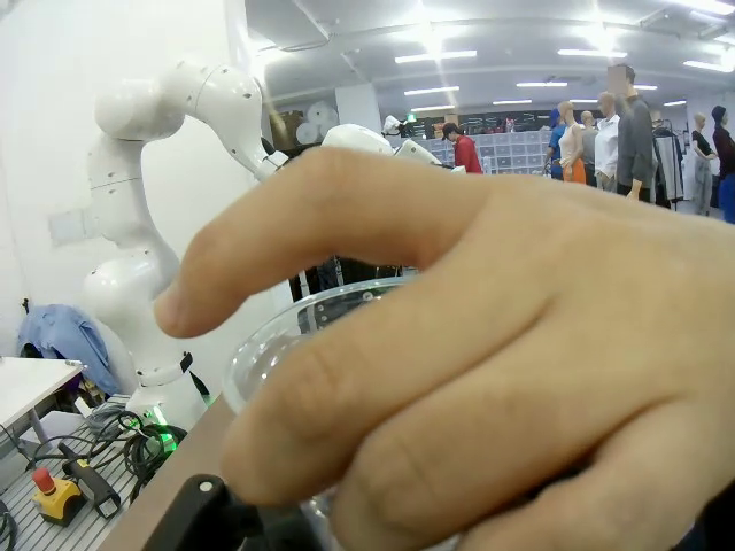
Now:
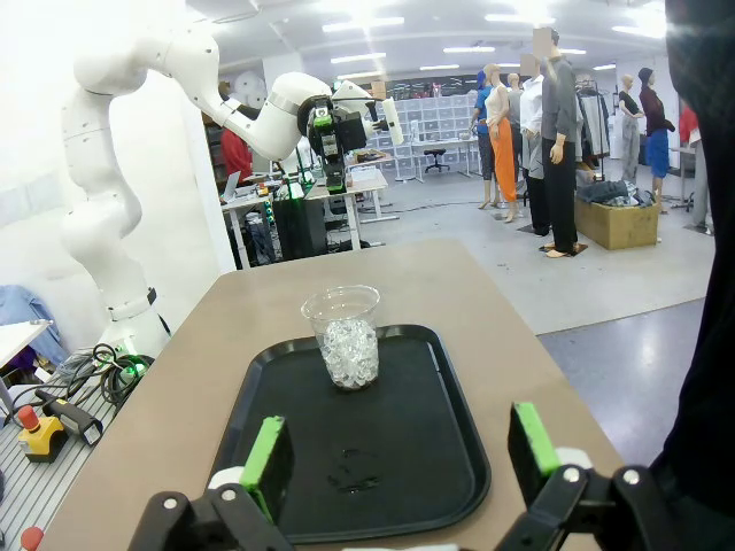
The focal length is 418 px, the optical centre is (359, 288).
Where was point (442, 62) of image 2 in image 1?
[515, 97]
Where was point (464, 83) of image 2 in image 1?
[537, 118]
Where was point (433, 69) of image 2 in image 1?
[506, 104]
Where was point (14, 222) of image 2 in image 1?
[67, 244]
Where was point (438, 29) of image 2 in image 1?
[511, 63]
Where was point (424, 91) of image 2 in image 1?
[497, 125]
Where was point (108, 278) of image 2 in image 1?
[136, 342]
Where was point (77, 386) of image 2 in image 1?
[101, 447]
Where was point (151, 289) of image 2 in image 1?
[186, 354]
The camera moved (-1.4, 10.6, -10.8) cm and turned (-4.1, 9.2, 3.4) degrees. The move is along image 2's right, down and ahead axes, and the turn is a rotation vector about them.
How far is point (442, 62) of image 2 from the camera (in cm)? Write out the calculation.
In image 1: (515, 97)
Lens distortion: too large to triangulate
Estimated depth ≈ 531.4 cm
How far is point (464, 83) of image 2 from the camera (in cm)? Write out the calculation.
In image 1: (537, 118)
Lens distortion: too large to triangulate
Estimated depth ≈ 541.8 cm
